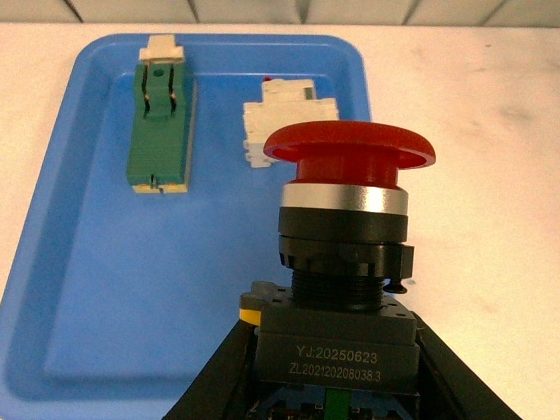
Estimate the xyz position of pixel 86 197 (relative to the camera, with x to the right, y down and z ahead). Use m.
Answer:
(-0.158, -0.010, 0.329)

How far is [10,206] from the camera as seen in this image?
0.326m

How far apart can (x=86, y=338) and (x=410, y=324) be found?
0.266 meters

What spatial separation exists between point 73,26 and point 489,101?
16.86 inches

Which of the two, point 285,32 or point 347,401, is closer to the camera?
point 347,401

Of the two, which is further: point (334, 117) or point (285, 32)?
point (285, 32)

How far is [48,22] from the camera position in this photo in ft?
1.392

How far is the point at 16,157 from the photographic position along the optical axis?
349mm

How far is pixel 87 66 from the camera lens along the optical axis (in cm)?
35.9

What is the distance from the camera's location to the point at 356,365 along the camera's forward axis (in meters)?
0.073

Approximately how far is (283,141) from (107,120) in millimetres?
329

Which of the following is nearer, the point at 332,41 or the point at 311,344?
the point at 311,344

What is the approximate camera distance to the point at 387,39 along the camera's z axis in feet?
1.386

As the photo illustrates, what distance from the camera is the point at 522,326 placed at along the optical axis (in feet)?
0.943

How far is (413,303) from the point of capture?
0.295m

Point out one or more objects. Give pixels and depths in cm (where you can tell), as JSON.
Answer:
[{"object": "green-and-cream component", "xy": [158, 131], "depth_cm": 32.3}, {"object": "white component", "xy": [288, 122]}, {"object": "blue tray", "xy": [77, 310], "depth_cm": 28.6}, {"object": "button", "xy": [349, 154], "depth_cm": 8.2}]

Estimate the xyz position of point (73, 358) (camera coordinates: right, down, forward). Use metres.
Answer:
(-0.142, 0.102, 0.270)

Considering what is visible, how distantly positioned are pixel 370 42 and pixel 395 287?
393 mm
